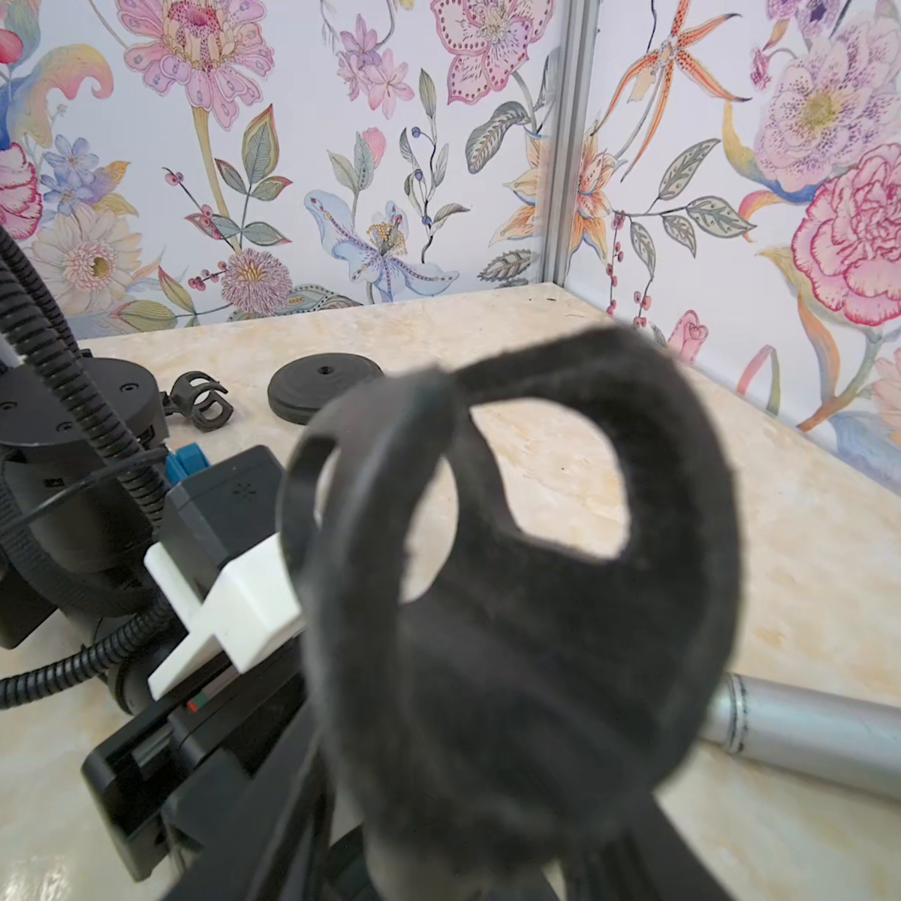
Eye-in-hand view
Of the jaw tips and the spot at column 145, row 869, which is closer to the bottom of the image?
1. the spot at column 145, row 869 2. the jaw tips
1. the spot at column 145, row 869
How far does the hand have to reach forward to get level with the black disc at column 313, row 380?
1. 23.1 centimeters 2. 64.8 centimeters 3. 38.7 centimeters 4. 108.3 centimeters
3. 38.7 centimeters
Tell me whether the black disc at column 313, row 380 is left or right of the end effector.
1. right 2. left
2. left
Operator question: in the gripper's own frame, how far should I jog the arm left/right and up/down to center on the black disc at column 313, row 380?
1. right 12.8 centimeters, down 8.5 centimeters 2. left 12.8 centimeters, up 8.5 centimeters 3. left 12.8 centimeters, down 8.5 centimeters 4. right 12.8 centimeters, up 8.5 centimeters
3. left 12.8 centimeters, down 8.5 centimeters
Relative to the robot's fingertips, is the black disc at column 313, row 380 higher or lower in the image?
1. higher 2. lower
1. higher
